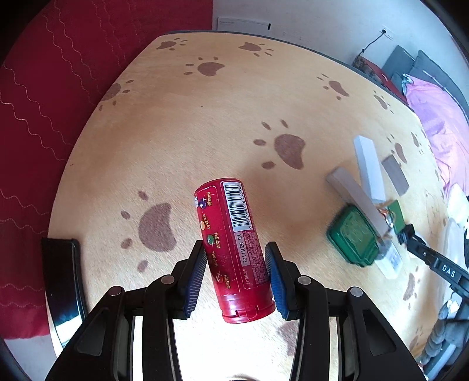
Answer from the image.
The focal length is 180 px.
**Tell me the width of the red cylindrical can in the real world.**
3.2 cm.

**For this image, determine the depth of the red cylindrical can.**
9.5 cm.

